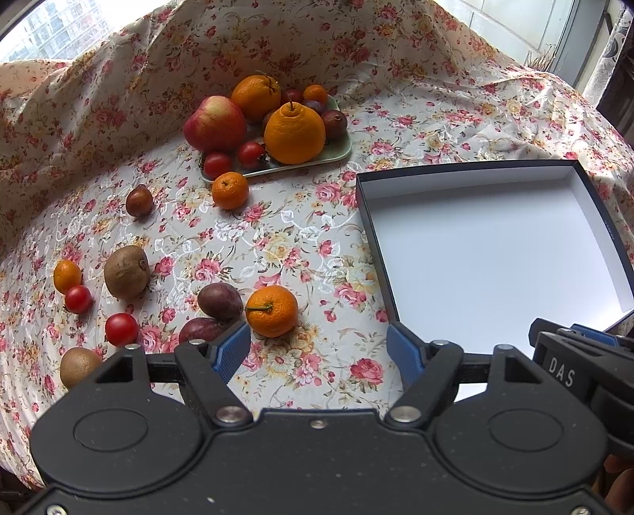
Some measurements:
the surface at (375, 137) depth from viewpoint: 13.9 inches
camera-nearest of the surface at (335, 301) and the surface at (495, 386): the surface at (495, 386)
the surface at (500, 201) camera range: 11.6 inches
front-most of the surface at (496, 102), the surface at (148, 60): the surface at (148, 60)
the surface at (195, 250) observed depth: 11.5 inches
